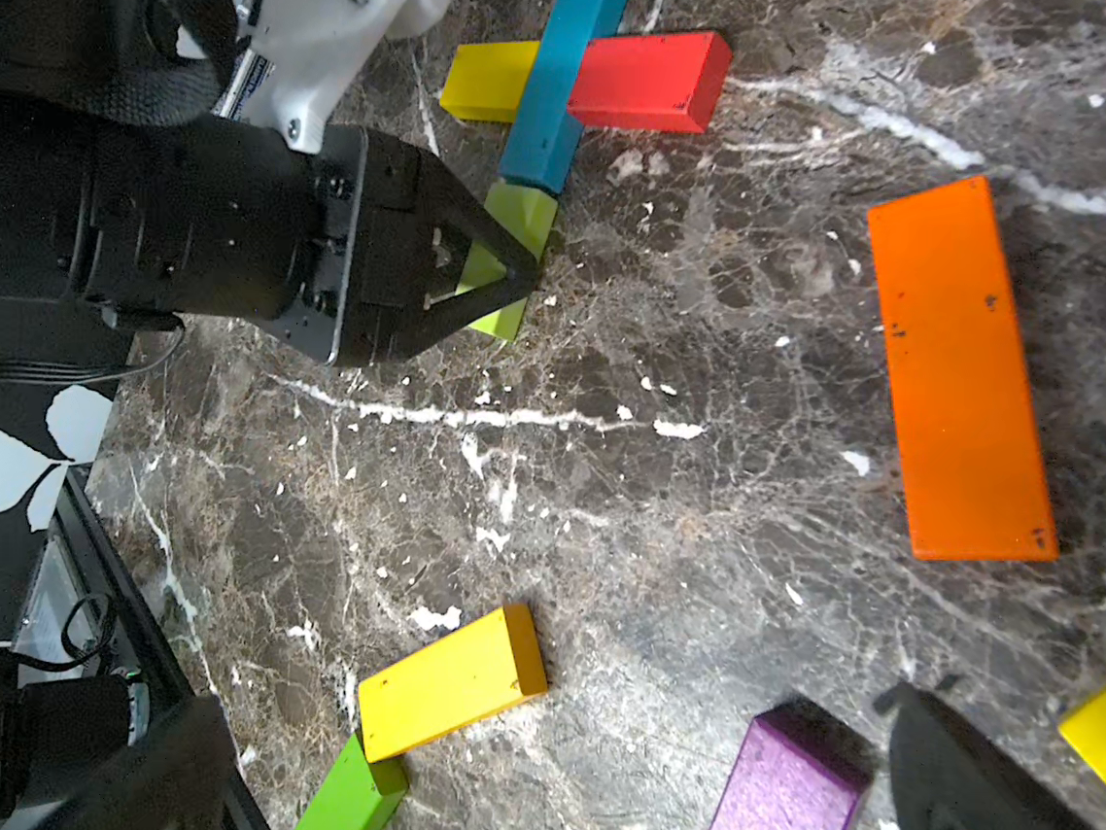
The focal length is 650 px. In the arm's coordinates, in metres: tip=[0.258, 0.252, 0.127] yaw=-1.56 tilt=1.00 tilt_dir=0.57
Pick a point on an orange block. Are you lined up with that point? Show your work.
Orange block: pixel (979, 515)
Spot straight below the gripper: (818, 669)
Gap right in the picture ≈ 0.045 m
Gap up in the picture ≈ 0.036 m
Picture right, in the arm's axes = (cos(yaw), sin(yaw)) = (cos(-1.56), sin(-1.56)) = (0.011, -1.000)
Picture up, in the arm's axes = (-sin(yaw), cos(yaw)) = (1.000, 0.011)
Move = gap right × picture right + gap up × picture up = 0.045 × (0.011, -1.000) + 0.036 × (1.000, 0.011) = (0.036, -0.045) m
New position = tip + move = (0.258, 0.252) + (0.036, -0.045) = (0.294, 0.207) m
Length of the move = √(0.036² + (-0.045)²) = 0.058 m
Lined up (within 0.02 m)? 0.058 ≥ 0.02, so no
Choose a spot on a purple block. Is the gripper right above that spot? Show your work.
Purple block: pixel (791, 794)
Spot straight below the gripper: (818, 669)
Gap right in the picture ≈ -0.006 m
Gap up in the picture ≈ -0.027 m
Picture right, in the arm's axes = (cos(yaw), sin(yaw)) = (cos(-1.56), sin(-1.56)) = (0.011, -1.000)
Picture up, in the arm's axes = (-sin(yaw), cos(yaw)) = (1.000, 0.011)
Move = gap right × picture right + gap up × picture up = -0.006 × (0.011, -1.000) + (-0.027) × (1.000, 0.011) = (-0.027, 0.006) m
New position = tip + move = (0.258, 0.252) + (-0.027, 0.006) = (0.231, 0.258) m
Length of the move = √((-0.027)² + 0.006²) = 0.028 m
Lined up (within 0.02 m)? 0.028 ≥ 0.02, so no
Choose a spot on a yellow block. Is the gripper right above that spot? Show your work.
Yellow block: pixel (461, 681)
Spot straight below the gripper: (818, 669)
Gap right in the picture ≈ -0.127 m
Gap up in the picture ≈ -0.012 m
Picture right, in the arm's axes = (cos(yaw), sin(yaw)) = (cos(-1.56), sin(-1.56)) = (0.011, -1.000)
Picture up, in the arm's axes = (-sin(yaw), cos(yaw)) = (1.000, 0.011)
Move = gap right × picture right + gap up × picture up = -0.127 × (0.011, -1.000) + (-0.012) × (1.000, 0.011) = (-0.013, 0.127) m
New position = tip + move = (0.258, 0.252) + (-0.013, 0.127) = (0.245, 0.379) m
Length of the move = √((-0.013)² + 0.127²) = 0.128 m
Lined up (within 0.02 m)? 0.128 ≥ 0.02, so no
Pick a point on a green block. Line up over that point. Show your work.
Green block: pixel (363, 790)
Spot straight below the gripper: (818, 669)
Gap right in the picture ≈ -0.183 m
Gap up in the picture ≈ -0.053 m
Picture right, in the arm's axes = (cos(yaw), sin(yaw)) = (cos(-1.56), sin(-1.56)) = (0.011, -1.000)
Picture up, in the arm's axes = (-sin(yaw), cos(yaw)) = (1.000, 0.011)
Move = gap right × picture right + gap up × picture up = -0.183 × (0.011, -1.000) + (-0.053) × (1.000, 0.011) = (-0.055, 0.182) m
New position = tip + move = (0.258, 0.252) + (-0.055, 0.182) = (0.203, 0.434) m
Length of the move = √((-0.055)² + 0.182²) = 0.190 m
Lined up before moving (within 0.02 m)? 0.190 ≥ 0.02, so no
